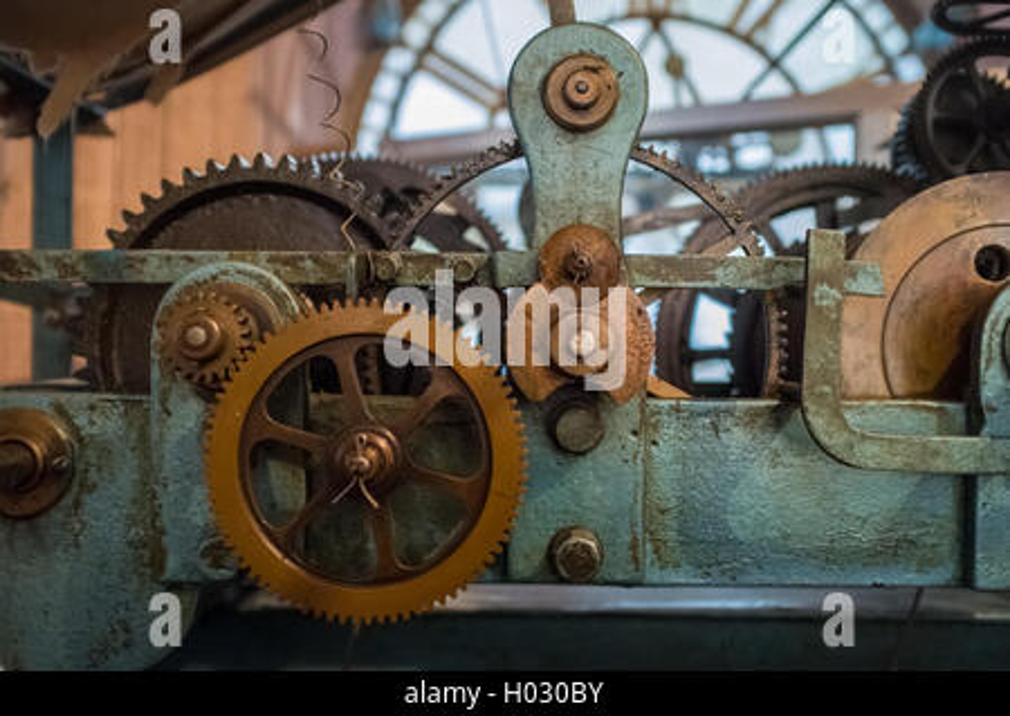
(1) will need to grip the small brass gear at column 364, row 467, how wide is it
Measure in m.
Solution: approximately 0.19 m
